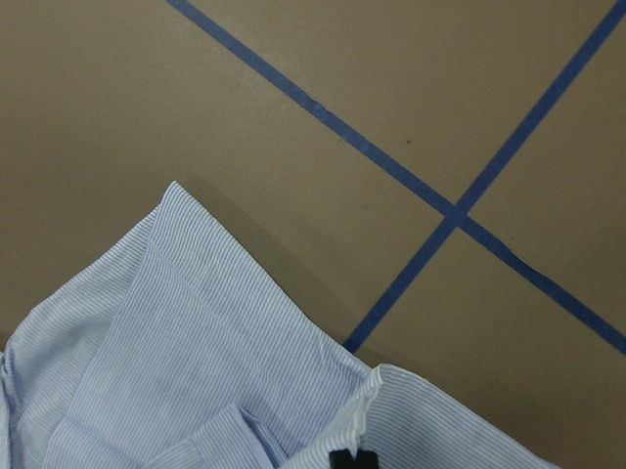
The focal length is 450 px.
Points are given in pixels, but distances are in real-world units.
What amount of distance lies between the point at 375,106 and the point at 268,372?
0.661ft

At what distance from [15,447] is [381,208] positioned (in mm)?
328

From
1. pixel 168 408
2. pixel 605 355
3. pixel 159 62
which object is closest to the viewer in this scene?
pixel 605 355

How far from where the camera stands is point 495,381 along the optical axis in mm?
297

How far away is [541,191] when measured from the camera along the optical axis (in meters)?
0.304

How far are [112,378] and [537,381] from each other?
0.295 m

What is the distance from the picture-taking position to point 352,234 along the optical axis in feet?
1.039

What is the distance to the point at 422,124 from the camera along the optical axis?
0.318 meters

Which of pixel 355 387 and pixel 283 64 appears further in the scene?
pixel 283 64

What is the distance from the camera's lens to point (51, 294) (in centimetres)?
34.8

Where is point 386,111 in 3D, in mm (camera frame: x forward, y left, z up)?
(322, -52, 87)

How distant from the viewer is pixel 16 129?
364 mm

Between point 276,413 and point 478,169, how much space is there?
0.706 feet

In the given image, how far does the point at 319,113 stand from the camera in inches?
12.94

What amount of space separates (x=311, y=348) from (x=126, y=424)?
0.149 m

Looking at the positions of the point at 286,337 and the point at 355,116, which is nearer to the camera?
the point at 286,337

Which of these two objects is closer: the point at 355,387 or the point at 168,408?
the point at 355,387

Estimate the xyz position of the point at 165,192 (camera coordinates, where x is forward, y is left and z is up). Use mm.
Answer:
(328, 108, 29)

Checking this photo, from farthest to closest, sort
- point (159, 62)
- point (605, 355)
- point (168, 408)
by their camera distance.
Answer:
point (159, 62) > point (168, 408) > point (605, 355)

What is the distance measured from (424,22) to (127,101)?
0.755 feet

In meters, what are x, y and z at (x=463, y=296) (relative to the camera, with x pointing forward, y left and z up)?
(0.304, -0.100, -0.043)

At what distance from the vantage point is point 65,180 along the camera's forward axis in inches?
13.91

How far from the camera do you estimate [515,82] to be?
1.022ft
